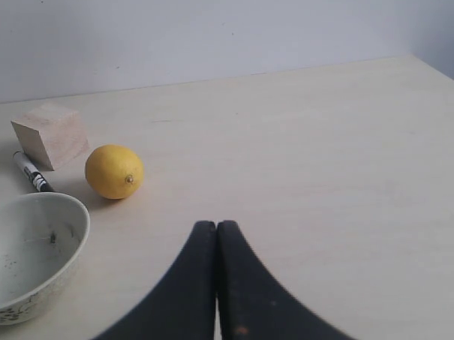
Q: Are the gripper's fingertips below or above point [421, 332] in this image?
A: above
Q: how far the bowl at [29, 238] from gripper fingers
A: 30.5 cm
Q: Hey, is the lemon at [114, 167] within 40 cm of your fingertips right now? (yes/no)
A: yes
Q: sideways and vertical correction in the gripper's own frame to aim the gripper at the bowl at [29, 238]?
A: left 17.6 cm and down 13.7 cm
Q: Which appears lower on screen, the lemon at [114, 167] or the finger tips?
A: the finger tips
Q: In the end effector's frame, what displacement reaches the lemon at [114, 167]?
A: left 10.2 cm, down 8.5 cm and forward 25.6 cm
